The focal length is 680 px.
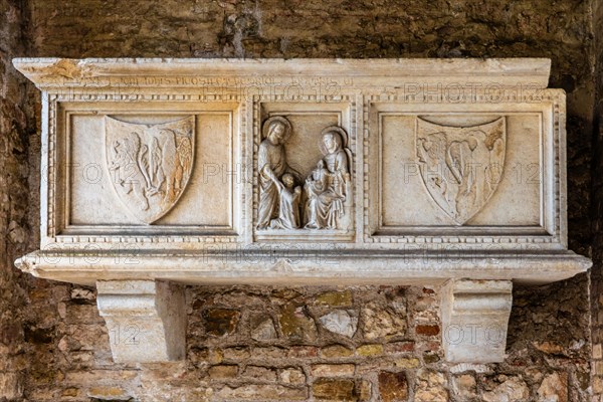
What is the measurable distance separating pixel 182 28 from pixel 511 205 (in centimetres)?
207

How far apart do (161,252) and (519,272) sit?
1735 millimetres

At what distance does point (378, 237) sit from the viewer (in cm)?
333

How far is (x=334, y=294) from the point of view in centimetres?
382

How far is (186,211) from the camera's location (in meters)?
3.39

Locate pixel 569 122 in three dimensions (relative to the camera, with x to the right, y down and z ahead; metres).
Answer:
(1.51, -0.44, 3.84)

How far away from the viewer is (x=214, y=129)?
342cm

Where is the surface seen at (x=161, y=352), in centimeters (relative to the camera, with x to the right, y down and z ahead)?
(-73, 79, 356)

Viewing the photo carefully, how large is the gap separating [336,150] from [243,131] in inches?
18.4

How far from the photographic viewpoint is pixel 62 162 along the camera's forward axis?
11.1 feet

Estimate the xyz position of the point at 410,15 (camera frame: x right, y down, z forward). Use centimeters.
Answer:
(62, -106, 389)

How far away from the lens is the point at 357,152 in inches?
132

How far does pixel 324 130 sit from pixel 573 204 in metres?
1.51

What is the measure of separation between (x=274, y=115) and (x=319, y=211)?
1.76ft

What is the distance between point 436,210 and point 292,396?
1.31 meters

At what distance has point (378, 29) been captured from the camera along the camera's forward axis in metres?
3.88

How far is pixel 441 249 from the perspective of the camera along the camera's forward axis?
3.31m

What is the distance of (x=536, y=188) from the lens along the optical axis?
339 centimetres
